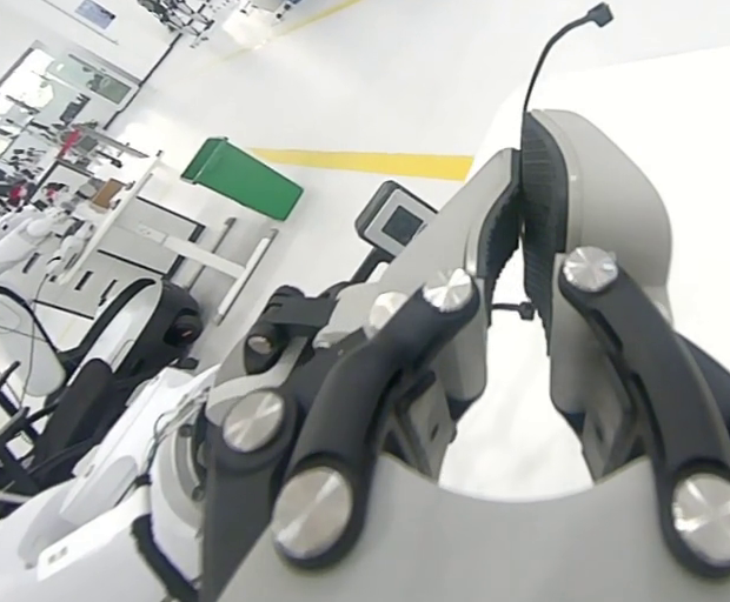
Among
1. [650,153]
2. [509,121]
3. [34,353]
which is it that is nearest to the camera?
[650,153]

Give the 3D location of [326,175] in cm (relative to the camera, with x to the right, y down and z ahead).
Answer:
(-18.4, -63.5, 269.9)

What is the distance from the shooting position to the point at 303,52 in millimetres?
4078

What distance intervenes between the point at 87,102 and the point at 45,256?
13.527 ft

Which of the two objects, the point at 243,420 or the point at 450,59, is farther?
the point at 450,59

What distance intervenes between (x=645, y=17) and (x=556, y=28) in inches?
15.97

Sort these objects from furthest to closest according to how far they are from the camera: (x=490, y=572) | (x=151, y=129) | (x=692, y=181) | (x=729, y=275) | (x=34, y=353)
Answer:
(x=151, y=129), (x=34, y=353), (x=692, y=181), (x=729, y=275), (x=490, y=572)

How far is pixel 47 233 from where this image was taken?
8.399 feet

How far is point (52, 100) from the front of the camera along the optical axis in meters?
5.939

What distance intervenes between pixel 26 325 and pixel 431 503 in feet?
9.675

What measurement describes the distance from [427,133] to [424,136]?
21 mm

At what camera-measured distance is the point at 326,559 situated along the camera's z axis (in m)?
0.069

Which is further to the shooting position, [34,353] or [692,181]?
[34,353]

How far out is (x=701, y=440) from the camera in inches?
2.56

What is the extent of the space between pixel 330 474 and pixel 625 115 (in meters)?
0.441

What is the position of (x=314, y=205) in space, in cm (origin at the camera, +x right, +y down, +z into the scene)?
(-22.6, -47.8, 265.1)

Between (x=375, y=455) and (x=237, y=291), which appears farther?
(x=237, y=291)

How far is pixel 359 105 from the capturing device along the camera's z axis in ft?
9.117

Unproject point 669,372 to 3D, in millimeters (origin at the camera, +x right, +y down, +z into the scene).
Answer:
(42, 11, 71)

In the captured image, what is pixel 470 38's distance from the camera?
212.8 centimetres

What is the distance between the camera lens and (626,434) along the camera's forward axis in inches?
3.02

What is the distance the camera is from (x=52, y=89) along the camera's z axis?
5.923m

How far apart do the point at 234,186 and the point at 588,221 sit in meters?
2.707
